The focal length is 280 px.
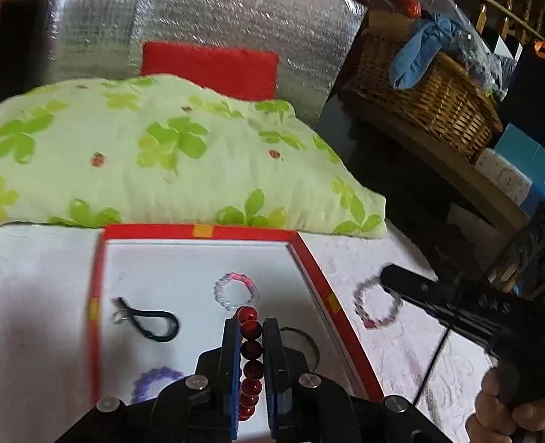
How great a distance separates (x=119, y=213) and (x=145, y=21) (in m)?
0.70

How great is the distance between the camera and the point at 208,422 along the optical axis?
0.190ft

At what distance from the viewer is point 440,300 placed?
157 mm

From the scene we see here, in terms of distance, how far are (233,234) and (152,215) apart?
112 mm

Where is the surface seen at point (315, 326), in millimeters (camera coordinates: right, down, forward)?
(53, 123, 317)

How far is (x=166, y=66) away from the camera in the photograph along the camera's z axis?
0.69 m

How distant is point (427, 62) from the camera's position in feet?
1.72

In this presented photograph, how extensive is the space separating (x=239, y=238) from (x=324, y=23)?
0.80 metres

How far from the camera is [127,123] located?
0.34m

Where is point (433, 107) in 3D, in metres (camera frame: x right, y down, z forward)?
(0.409, -0.299, 0.592)

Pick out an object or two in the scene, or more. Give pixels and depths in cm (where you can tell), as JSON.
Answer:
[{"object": "red-rimmed tray", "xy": [99, 288], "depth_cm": 24.1}, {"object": "red bead bracelet", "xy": [249, 366]}]

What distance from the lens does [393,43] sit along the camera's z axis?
586 mm

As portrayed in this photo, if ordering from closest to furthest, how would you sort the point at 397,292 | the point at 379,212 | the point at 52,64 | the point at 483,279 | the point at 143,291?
the point at 483,279 < the point at 397,292 < the point at 143,291 < the point at 379,212 < the point at 52,64

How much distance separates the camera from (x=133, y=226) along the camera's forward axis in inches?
12.36

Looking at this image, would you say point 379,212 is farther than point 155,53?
No

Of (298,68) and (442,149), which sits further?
(298,68)

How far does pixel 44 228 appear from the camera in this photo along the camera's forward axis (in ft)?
0.94

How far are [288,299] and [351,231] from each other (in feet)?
0.75
